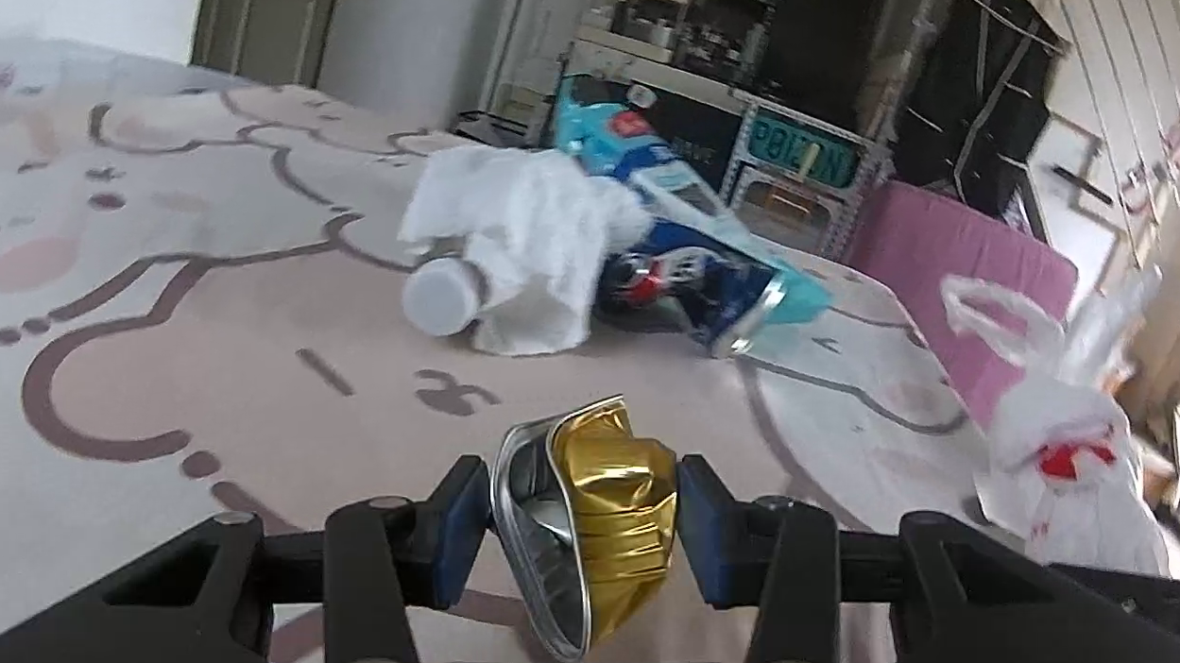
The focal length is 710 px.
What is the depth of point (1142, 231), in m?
1.803
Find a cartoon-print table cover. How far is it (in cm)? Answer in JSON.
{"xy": [111, 280], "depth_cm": 28.0}
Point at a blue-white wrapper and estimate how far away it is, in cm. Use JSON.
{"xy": [632, 147], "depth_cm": 47.4}
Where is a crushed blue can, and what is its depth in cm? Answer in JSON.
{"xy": [698, 296], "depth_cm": 37.6}
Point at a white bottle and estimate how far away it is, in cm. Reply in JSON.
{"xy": [448, 296], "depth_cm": 30.1}
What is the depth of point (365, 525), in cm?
9.4
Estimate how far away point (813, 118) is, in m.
1.971
